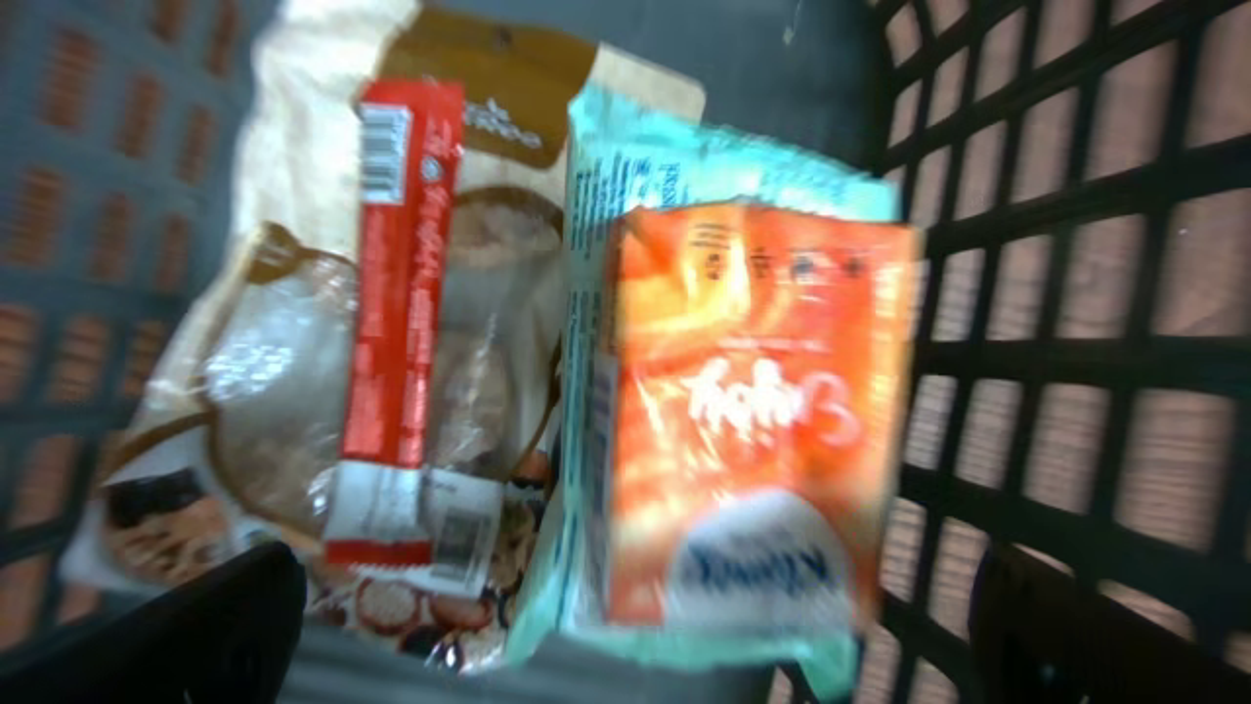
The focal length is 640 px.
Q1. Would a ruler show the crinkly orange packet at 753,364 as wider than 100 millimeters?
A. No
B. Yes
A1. A

